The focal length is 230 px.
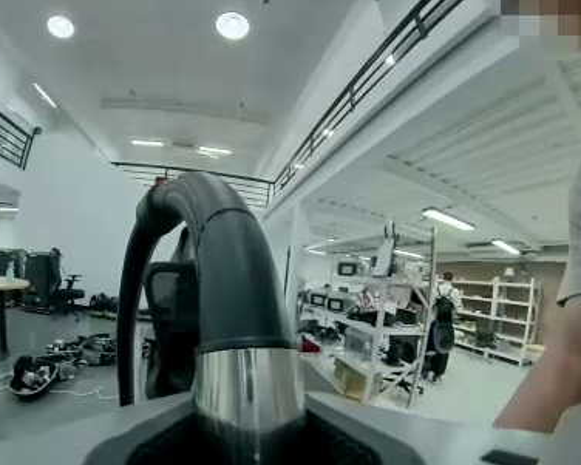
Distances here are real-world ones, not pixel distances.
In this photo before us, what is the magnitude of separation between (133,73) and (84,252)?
4.95 meters

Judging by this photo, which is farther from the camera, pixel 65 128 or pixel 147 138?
pixel 147 138

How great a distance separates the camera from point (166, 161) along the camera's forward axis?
332.88 inches

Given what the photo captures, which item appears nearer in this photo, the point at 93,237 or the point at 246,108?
the point at 93,237

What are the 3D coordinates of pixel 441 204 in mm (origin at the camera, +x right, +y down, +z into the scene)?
(2464, -520, 3684)

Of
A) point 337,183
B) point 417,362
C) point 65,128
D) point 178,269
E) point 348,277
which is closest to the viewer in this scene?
point 178,269

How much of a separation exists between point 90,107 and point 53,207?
429.6 centimetres

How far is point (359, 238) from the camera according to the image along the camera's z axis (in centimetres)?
237.6

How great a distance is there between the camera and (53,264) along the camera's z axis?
8.609 feet

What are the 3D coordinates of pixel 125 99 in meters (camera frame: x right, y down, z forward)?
(-4.776, -4.367, 5.859)

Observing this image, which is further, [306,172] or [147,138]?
[147,138]

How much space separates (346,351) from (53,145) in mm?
6566

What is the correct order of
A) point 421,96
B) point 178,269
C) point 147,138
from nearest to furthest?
point 178,269
point 421,96
point 147,138

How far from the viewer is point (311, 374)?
7.956 feet

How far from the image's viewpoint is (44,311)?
249.4 centimetres

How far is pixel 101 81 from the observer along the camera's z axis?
4897 millimetres

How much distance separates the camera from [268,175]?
8.81 meters

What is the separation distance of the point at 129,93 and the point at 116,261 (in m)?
5.39

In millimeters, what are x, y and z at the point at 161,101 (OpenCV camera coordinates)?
(-3703, -4191, 6219)

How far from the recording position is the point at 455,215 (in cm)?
382.1

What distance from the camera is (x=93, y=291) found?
3.33 metres

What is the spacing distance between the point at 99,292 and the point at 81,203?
1.83 m

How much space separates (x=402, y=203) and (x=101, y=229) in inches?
220.85
